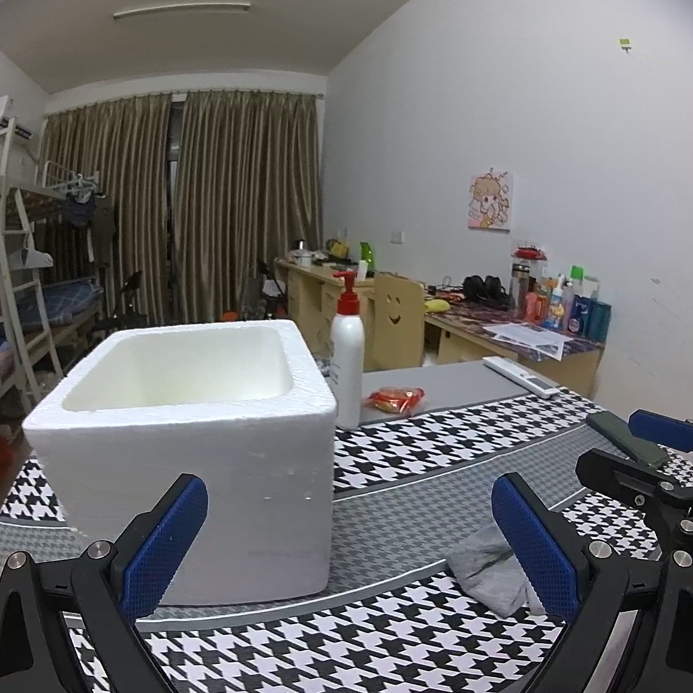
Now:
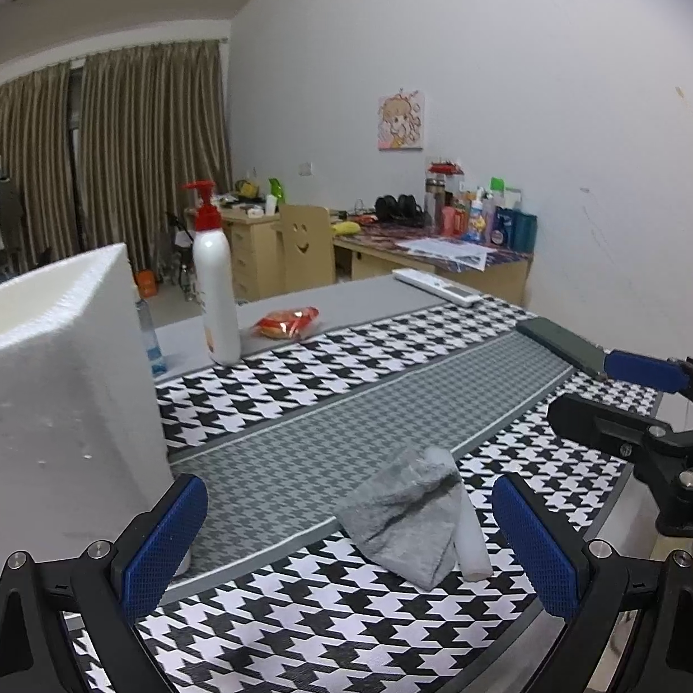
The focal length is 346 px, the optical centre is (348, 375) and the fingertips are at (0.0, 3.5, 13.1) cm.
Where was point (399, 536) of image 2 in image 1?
[489, 577]
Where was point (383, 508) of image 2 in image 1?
[484, 555]
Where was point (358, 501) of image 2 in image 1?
[467, 548]
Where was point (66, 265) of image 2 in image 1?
[241, 328]
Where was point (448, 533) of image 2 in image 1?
[524, 577]
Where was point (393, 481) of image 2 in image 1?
[490, 536]
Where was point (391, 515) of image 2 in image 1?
[488, 560]
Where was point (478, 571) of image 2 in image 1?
[540, 608]
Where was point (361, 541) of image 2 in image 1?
[464, 577]
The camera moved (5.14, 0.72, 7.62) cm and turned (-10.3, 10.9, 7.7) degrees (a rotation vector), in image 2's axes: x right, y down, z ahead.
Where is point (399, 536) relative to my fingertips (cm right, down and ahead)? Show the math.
Same point in image 1: (489, 577)
Lens distortion: too large to triangulate
Estimated depth ≈ 18.1 cm
Right of the camera ≈ 2.9 cm
Down from the camera ≈ 9.2 cm
From the fingertips = (right, down, depth) - fingertips = (2.9, 9.2, 18.1) - (0.0, 3.5, 13.1) = (2.9, 5.7, 5.0) cm
Between the fingers? no
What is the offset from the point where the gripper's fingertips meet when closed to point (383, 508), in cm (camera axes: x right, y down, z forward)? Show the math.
Same point in image 1: (484, 555)
Lens distortion: too large to triangulate
Estimated depth ≈ 17.7 cm
Right of the camera ≈ 1.9 cm
Down from the camera ≈ 7.3 cm
From the fingertips = (right, down, depth) - fingertips = (1.9, 7.3, 17.7) - (0.0, 3.5, 13.1) = (1.9, 3.8, 4.6) cm
Between the fingers? no
